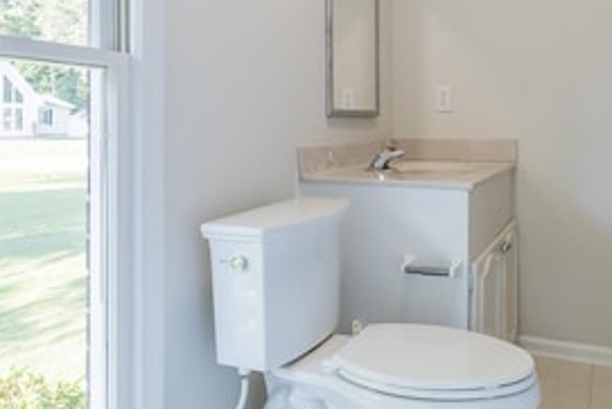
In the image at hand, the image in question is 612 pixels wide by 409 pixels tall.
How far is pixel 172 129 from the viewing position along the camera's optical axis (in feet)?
4.64

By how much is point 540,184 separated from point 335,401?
1.46m

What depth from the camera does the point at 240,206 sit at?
1658 millimetres

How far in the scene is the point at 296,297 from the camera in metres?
1.48

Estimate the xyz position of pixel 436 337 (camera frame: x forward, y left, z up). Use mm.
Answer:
(1474, -337, -328)

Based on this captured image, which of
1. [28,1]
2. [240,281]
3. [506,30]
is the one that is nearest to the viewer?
[28,1]

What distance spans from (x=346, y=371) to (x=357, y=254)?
56 centimetres

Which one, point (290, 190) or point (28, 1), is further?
point (290, 190)

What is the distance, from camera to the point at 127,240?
1.35 meters

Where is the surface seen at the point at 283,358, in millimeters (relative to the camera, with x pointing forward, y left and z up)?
(1464, 43, -362)

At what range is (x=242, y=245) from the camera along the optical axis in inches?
54.6

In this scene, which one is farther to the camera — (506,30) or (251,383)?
(506,30)

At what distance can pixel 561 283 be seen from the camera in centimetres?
241

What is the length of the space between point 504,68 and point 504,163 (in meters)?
0.42

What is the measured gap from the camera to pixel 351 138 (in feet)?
7.46

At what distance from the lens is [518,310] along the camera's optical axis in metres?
2.48

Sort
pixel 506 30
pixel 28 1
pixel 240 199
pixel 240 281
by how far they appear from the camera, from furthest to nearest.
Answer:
pixel 506 30 > pixel 240 199 > pixel 240 281 > pixel 28 1

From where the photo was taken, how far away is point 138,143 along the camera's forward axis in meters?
1.33

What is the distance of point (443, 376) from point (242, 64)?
3.18ft

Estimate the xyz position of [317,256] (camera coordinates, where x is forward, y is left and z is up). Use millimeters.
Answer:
(1546, -40, -129)

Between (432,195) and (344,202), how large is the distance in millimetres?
266

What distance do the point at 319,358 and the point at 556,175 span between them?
1.42m

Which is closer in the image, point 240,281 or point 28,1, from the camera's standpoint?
point 28,1
